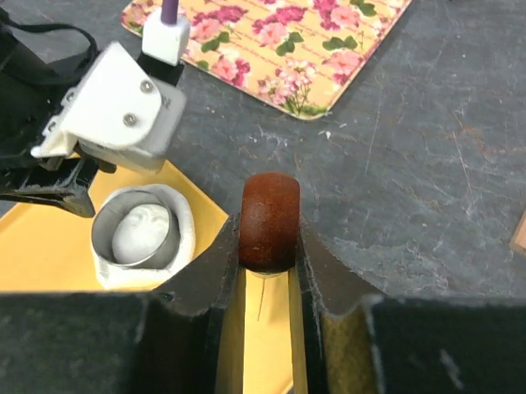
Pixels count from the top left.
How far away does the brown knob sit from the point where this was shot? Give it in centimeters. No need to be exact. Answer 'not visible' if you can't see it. 11 cm
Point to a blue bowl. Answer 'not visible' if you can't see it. not visible
